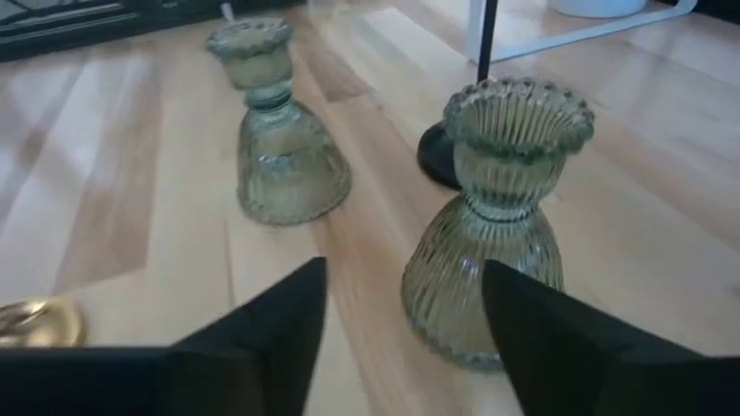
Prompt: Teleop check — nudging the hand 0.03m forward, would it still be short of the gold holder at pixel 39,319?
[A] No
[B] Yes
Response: [B] Yes

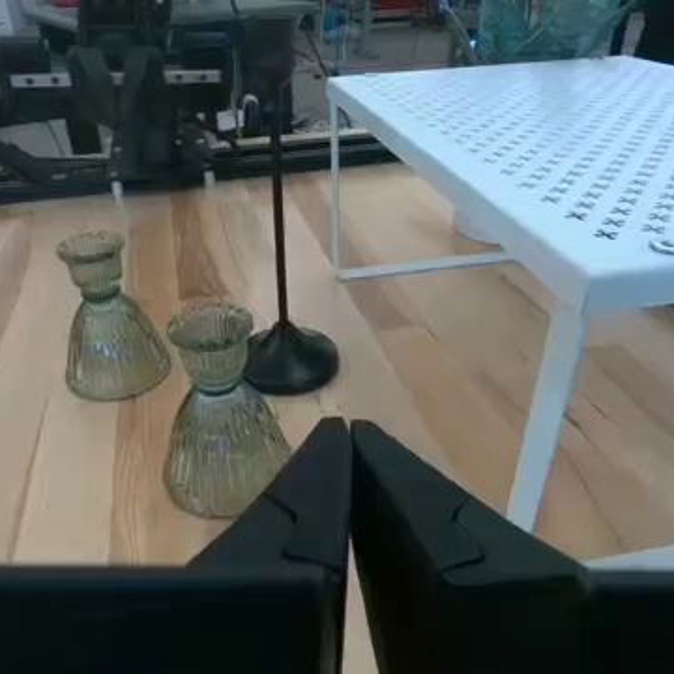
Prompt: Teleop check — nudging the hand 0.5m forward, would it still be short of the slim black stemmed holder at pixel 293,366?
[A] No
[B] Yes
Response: [A] No

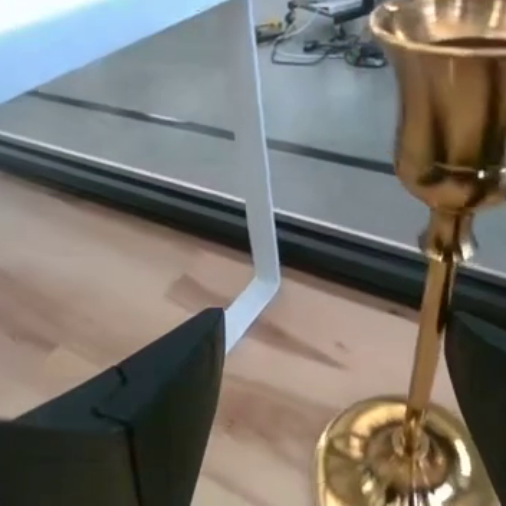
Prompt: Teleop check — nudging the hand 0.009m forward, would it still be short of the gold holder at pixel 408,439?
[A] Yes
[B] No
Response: [A] Yes

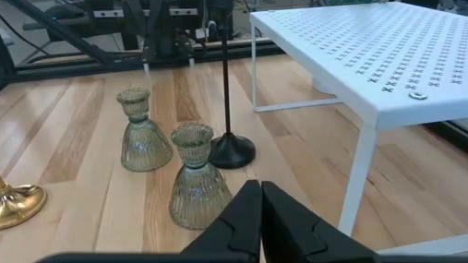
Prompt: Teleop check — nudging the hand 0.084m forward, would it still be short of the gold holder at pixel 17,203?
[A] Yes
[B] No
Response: [A] Yes

